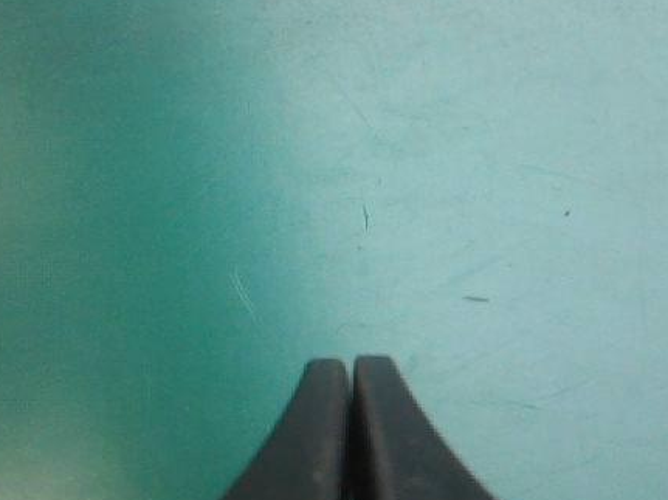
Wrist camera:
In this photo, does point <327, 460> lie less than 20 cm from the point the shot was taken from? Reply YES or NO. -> YES
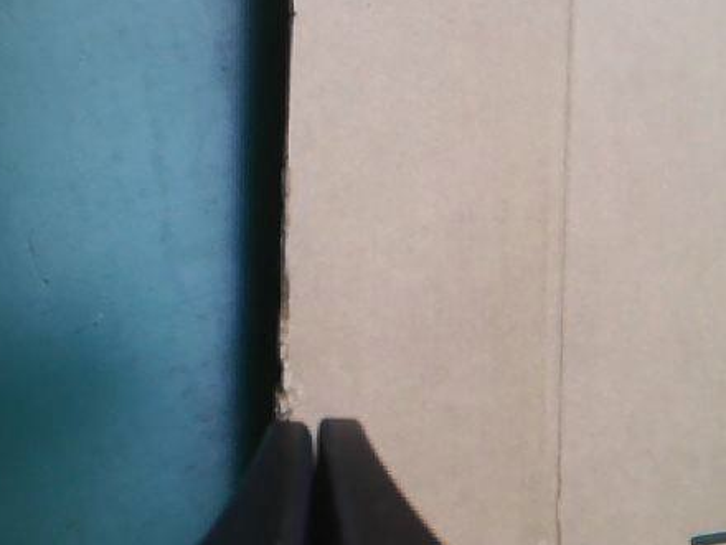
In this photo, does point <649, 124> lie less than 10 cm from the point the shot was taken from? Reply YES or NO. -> NO
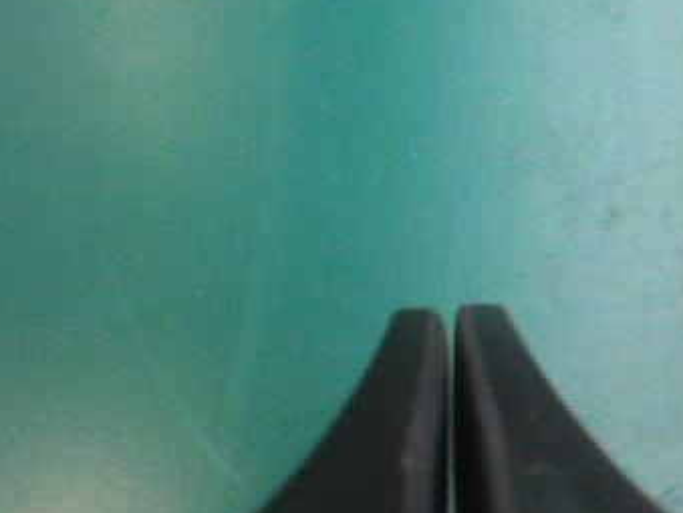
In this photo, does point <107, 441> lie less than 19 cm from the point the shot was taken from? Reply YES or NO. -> NO
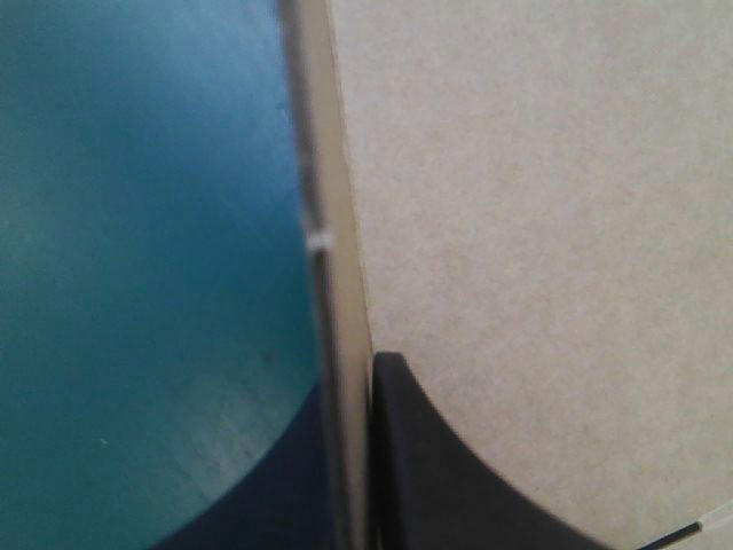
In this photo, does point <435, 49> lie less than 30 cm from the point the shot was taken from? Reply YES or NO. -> YES
